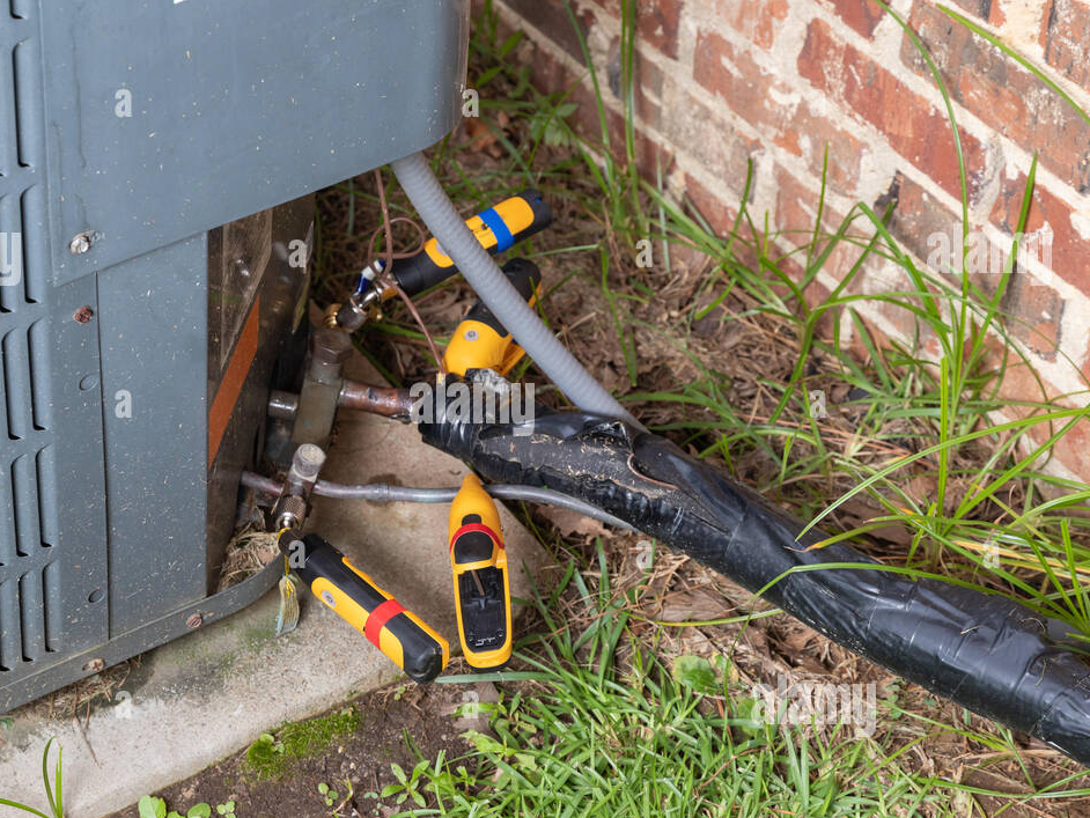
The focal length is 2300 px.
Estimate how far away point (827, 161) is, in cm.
240.8
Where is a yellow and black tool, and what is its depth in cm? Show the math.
Pixel: (480, 577)
Edges: (470, 476), (491, 670)
Apparent size = √((491 - 470)² + (670 - 476)²) = 195 px
True size ≈ 18.6 cm
Distance from the camera = focal length · true size / apparent size = 2300 · 18.6 / 195 = 219.4 cm
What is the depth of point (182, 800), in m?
2.17
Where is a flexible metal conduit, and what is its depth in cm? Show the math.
Pixel: (502, 290)
Edges: (395, 161), (628, 422)
Apparent size = √((628 - 395)² + (422 - 161)²) = 350 px
True size ≈ 33.3 cm
Distance from the camera = focal length · true size / apparent size = 2300 · 33.3 / 350 = 218.8 cm
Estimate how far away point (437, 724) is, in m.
2.23
